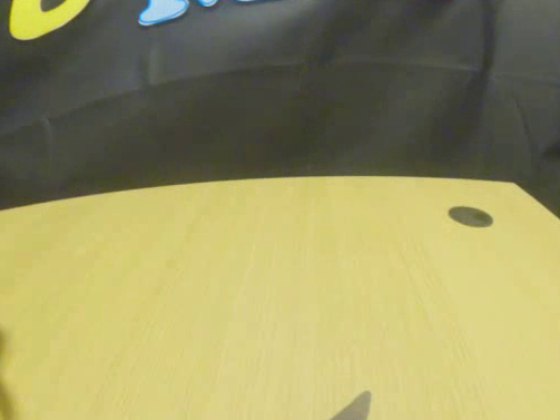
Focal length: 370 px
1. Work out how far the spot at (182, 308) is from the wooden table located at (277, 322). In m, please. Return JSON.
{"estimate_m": 0.085}
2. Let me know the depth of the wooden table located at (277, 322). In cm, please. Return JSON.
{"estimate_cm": 26.0}
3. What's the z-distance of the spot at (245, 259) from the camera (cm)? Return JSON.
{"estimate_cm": 35.4}
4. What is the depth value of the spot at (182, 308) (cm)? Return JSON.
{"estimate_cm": 28.6}
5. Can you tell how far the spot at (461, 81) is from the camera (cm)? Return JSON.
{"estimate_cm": 60.1}
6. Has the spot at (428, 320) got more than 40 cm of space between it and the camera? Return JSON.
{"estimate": false}
